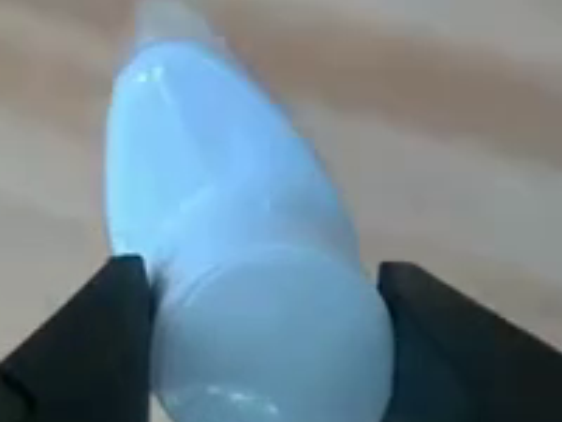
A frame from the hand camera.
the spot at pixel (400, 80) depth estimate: 38.1 centimetres
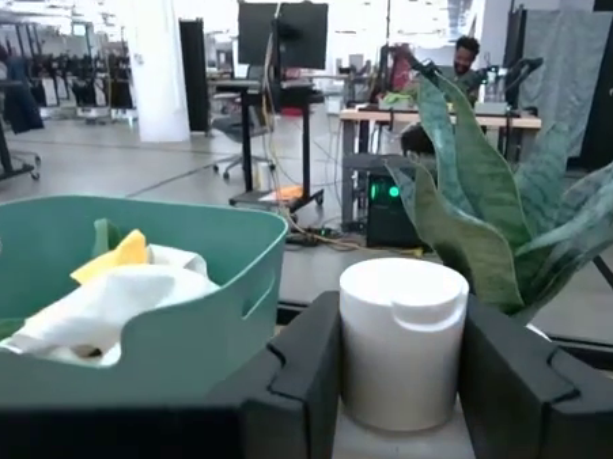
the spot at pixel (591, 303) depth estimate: 201.8 centimetres
